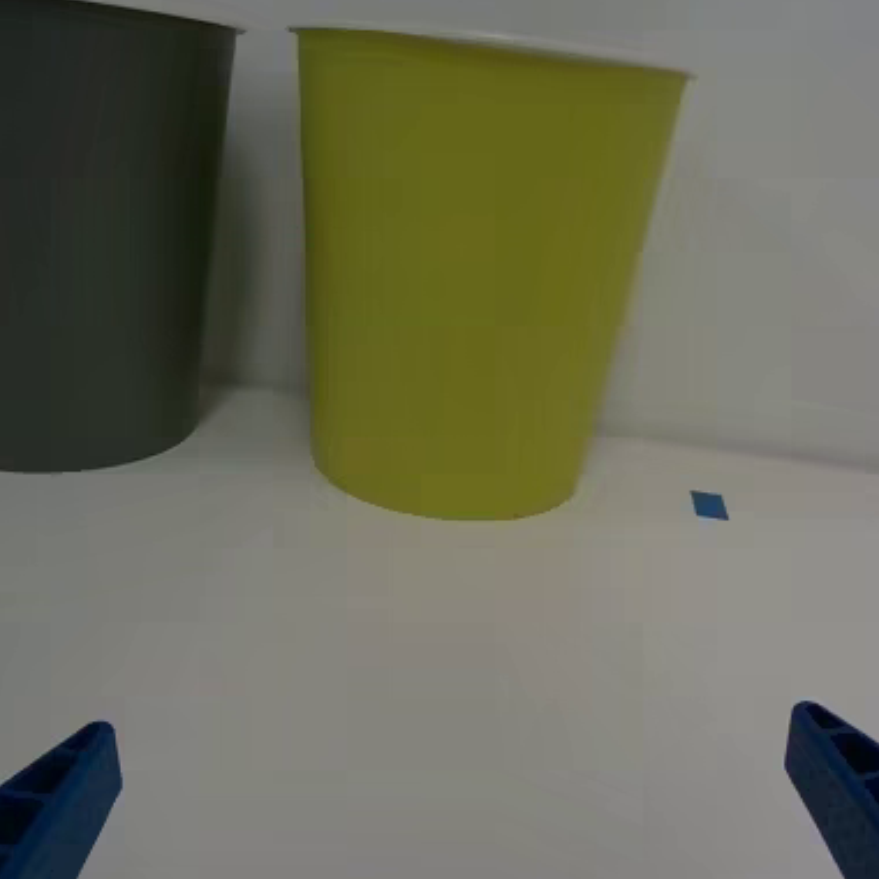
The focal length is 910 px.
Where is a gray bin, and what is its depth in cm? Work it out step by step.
Position in the image: (54, 234)
Edge pixels: (22, 471), (71, 1)
Size in the image = √((71 − 22)² + (471 − 1)²) = 473 px
Physical size ≈ 22.7 cm
Depth = focal length × physical size / size in the image = 910 × 22.7 / 473 = 43.7 cm
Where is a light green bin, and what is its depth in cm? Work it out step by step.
Position in the image: (479, 269)
Edge pixels: (440, 516), (493, 45)
Size in the image = √((493 − 440)² + (516 − 45)²) = 474 px
Physical size ≈ 22.6 cm
Depth = focal length × physical size / size in the image = 910 × 22.6 / 474 = 43.4 cm
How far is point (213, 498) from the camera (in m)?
0.47
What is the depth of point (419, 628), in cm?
37.9
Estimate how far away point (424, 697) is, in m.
0.34
